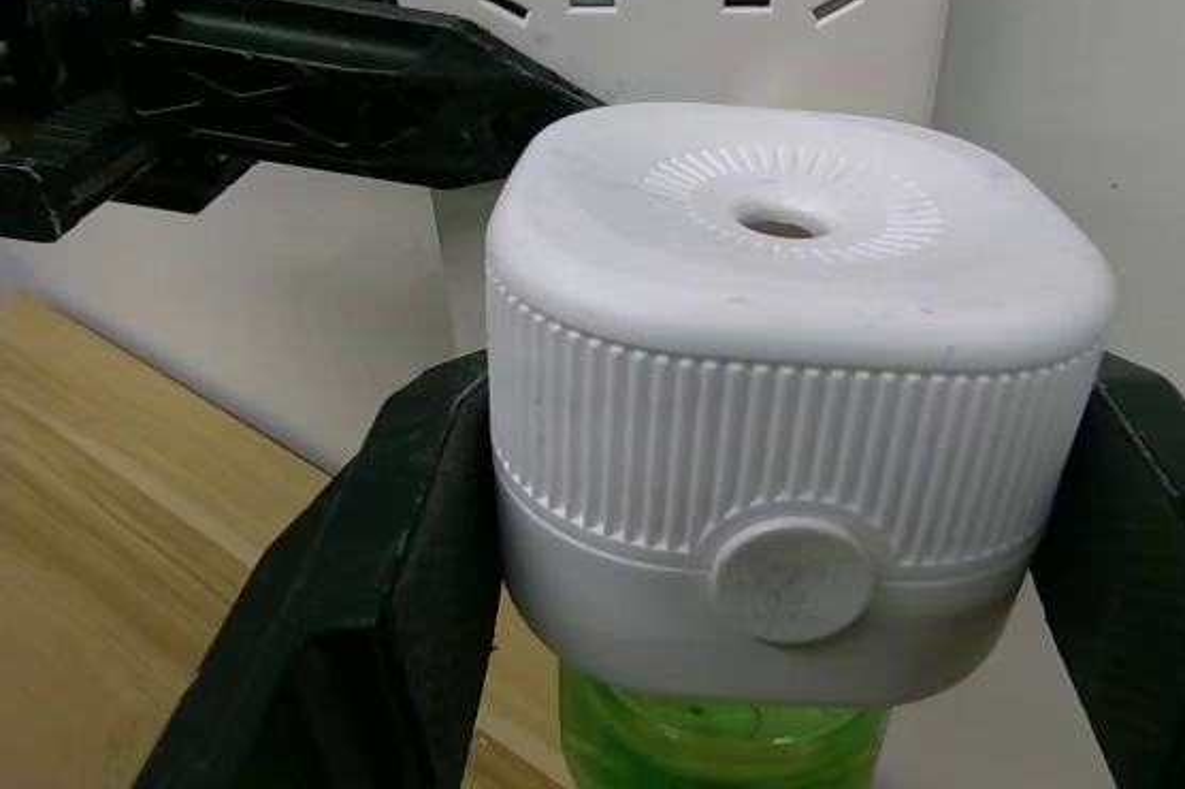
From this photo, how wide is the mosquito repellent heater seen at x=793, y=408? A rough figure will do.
5 centimetres
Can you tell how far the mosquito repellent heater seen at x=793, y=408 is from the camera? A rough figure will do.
6 centimetres
